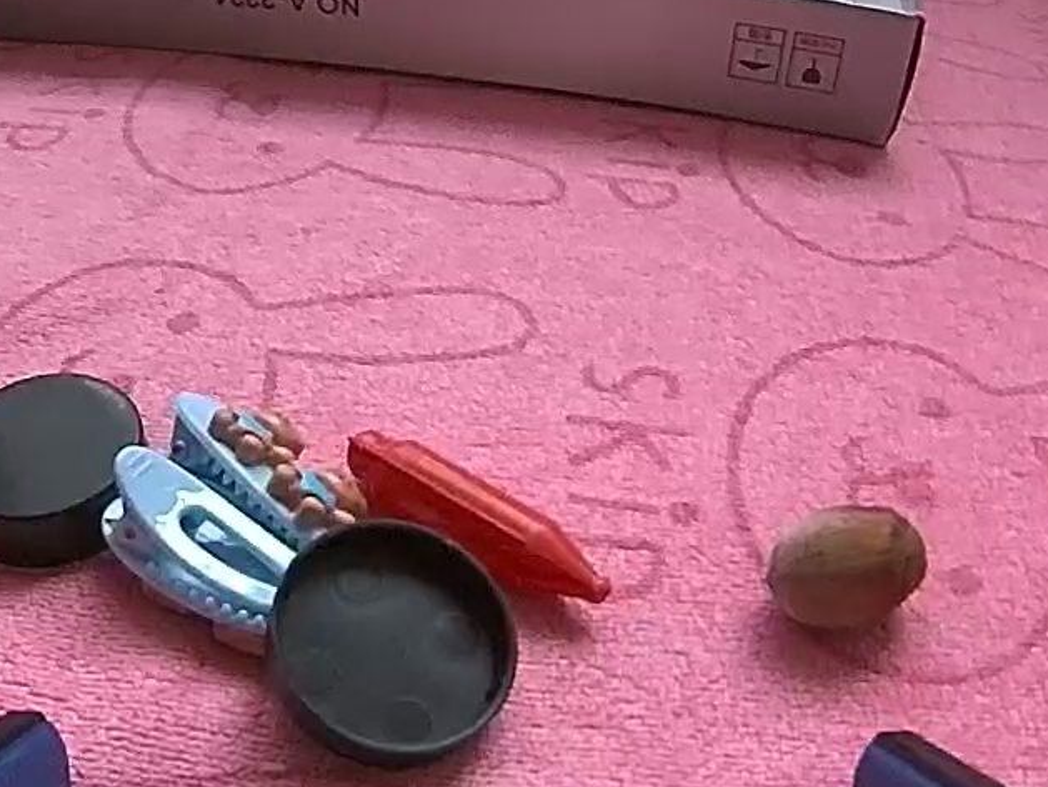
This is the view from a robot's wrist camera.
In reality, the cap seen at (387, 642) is 1.4 inches wide.
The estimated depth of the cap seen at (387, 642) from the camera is 6.6 inches.
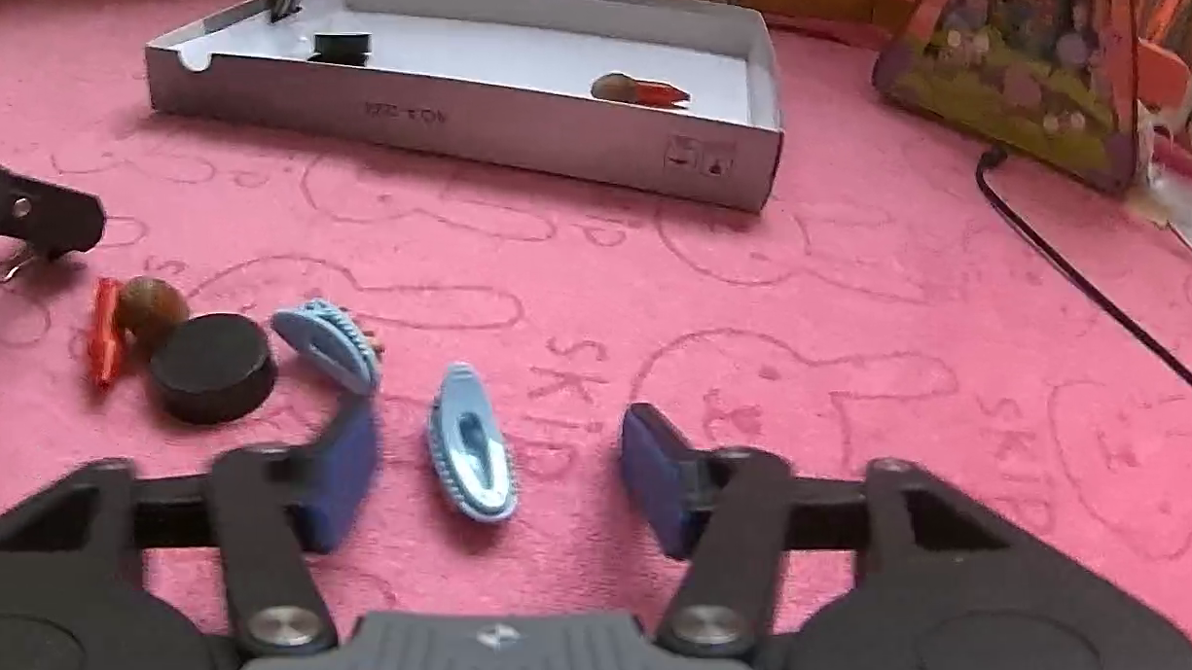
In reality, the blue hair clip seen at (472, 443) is 0.7 inches wide.
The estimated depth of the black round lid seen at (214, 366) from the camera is 7.0 inches.
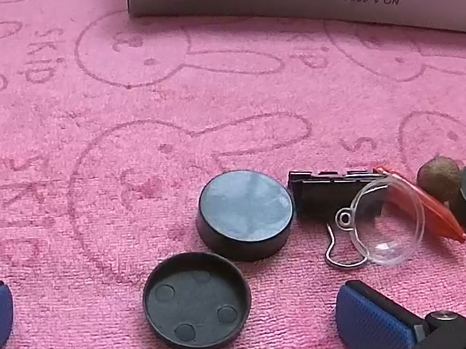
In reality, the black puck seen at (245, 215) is 1.3 inches wide.
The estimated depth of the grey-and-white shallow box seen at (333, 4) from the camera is 11.1 inches.
